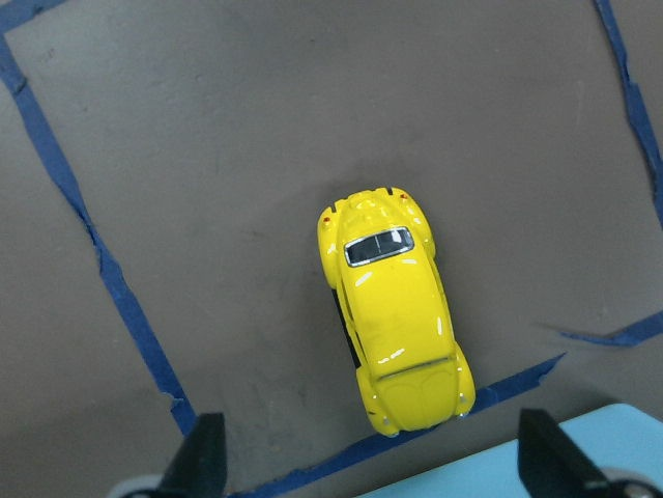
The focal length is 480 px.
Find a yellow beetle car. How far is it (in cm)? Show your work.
Location: (376, 244)
Edge pixels: (360, 192), (427, 427)
Size in pixels = √((427 − 360)² + (427 − 192)²) = 244 px
Real size ≈ 10.1 cm
Distance = focal length × real size ÷ size in pixels = 480 × 10.1 ÷ 244 = 19.9 cm
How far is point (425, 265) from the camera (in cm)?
18.3
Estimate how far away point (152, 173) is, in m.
0.209
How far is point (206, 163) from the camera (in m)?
0.209
